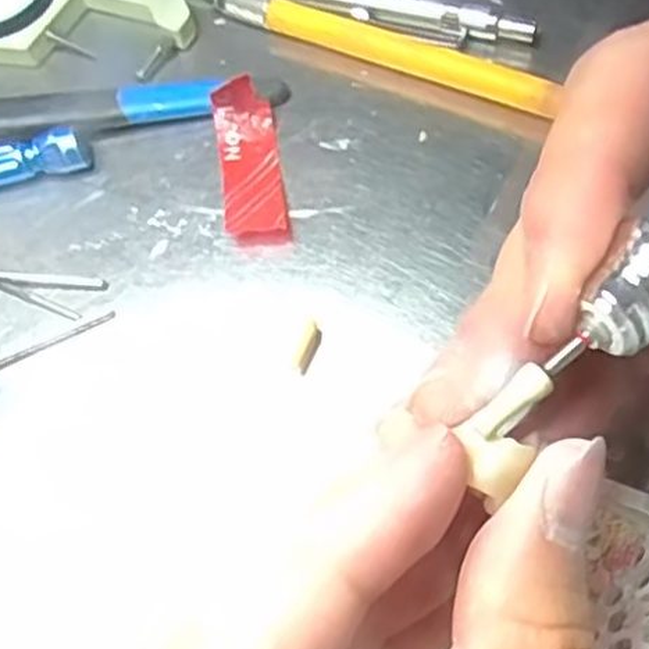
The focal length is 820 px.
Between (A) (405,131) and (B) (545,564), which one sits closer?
(B) (545,564)

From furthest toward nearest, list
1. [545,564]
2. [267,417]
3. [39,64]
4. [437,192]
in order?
[39,64]
[437,192]
[267,417]
[545,564]

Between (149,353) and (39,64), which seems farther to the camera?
(39,64)

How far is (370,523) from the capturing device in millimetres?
98

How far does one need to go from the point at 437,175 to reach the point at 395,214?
17mm

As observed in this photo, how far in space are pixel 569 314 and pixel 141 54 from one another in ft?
0.604

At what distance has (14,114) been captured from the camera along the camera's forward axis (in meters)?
0.242

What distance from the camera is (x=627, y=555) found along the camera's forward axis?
0.527ft

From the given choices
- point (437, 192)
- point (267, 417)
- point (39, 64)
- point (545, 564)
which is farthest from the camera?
point (39, 64)

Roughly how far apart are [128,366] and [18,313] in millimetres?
32

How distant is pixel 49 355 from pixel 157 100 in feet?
0.251

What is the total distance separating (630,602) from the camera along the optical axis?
0.151m

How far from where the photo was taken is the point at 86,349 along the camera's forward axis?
0.712 feet

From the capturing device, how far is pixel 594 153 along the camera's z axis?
0.117 metres

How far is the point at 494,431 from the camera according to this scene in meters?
0.110

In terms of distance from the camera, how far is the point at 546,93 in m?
0.225

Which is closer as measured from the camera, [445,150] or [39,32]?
[445,150]

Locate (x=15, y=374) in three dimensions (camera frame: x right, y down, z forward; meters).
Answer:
(-0.075, 0.014, 0.215)

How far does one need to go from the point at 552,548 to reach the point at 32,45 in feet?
0.724

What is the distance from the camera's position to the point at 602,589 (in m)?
0.160

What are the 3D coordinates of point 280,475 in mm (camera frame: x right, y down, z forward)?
(-10, 37, 197)

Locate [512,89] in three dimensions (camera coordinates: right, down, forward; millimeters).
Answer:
(52, -63, 230)
